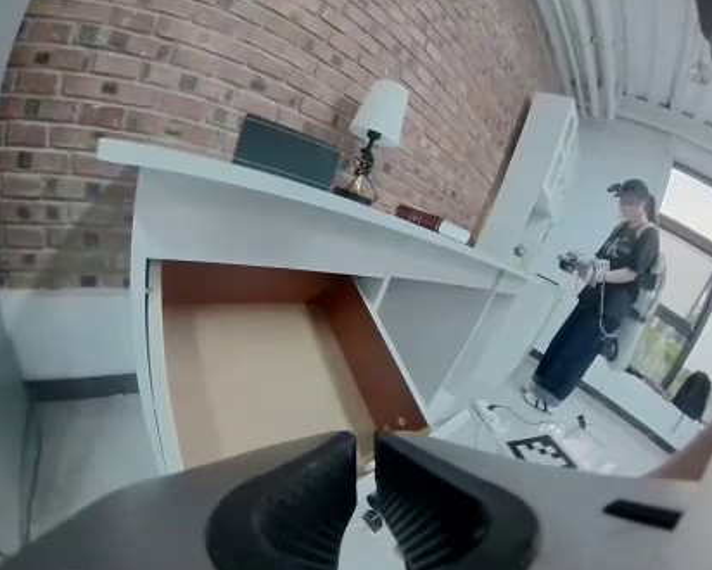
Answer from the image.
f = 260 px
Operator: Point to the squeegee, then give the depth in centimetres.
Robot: I can't tell, because I don't see any squeegee.
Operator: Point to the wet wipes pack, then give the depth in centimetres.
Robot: I don't see a wet wipes pack.
